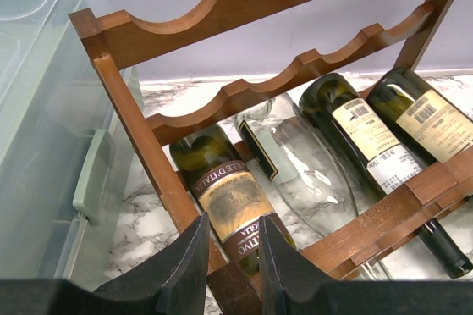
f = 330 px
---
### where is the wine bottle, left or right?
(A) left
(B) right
(B)

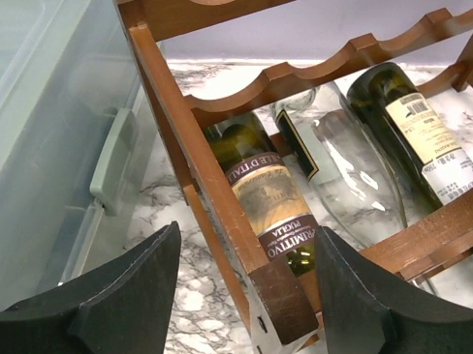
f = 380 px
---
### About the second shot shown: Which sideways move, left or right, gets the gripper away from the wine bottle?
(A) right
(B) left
(B)

